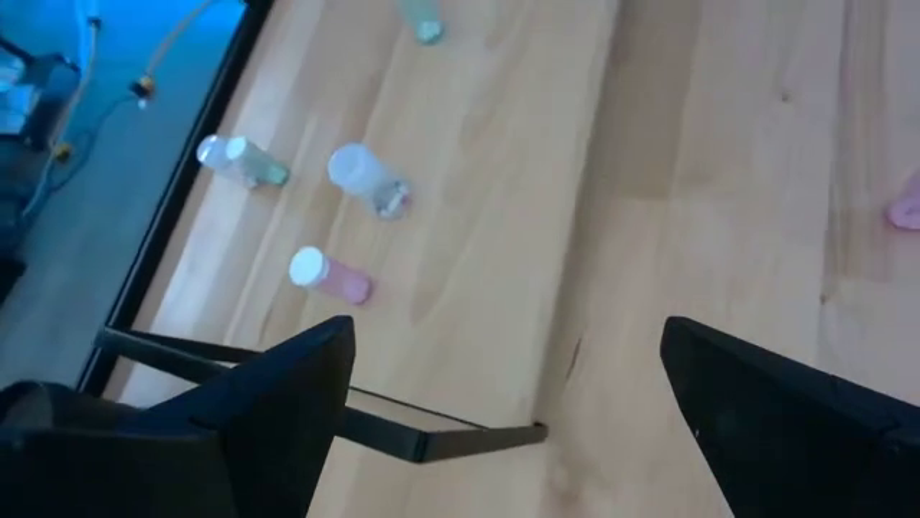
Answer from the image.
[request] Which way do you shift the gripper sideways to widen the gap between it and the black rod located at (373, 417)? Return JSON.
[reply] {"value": "right"}
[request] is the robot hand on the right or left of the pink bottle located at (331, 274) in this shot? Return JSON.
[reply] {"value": "right"}
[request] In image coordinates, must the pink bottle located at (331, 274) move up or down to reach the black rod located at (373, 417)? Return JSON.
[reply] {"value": "down"}
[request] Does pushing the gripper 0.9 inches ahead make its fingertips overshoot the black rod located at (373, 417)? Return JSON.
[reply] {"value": false}
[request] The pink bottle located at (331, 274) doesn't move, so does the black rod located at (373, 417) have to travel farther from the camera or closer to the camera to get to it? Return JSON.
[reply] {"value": "farther"}
